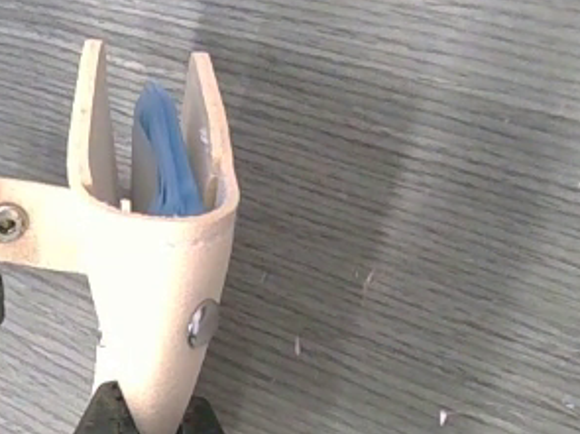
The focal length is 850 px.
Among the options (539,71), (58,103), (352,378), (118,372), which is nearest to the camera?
(118,372)

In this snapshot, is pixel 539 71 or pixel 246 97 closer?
pixel 539 71

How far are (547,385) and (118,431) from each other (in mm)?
92

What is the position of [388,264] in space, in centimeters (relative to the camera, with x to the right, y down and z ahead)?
(2.0, 1.0, 18.0)

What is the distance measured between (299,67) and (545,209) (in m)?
0.057

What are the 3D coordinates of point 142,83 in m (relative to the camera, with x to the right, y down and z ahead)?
(-0.035, -0.031, 0.201)

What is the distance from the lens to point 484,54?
0.553ft

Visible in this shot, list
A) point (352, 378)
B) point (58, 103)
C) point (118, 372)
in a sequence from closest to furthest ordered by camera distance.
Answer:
point (118, 372) → point (352, 378) → point (58, 103)

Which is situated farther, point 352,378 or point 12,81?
point 12,81

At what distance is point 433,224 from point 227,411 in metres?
0.067

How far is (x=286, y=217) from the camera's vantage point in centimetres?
18.9

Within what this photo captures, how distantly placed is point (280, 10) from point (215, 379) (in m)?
0.085

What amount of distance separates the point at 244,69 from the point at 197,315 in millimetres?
91

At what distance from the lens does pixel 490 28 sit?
168 mm

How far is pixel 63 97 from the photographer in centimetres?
21.1

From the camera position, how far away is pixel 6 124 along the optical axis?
22.0 centimetres

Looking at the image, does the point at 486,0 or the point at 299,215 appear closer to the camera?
the point at 486,0

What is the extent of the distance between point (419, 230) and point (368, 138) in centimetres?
2.1

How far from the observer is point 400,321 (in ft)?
0.592

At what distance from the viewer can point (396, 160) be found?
6.98 inches

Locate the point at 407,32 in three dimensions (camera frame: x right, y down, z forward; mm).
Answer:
(22, -35, 174)

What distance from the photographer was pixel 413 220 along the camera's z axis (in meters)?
0.177

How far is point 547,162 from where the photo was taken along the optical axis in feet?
0.543
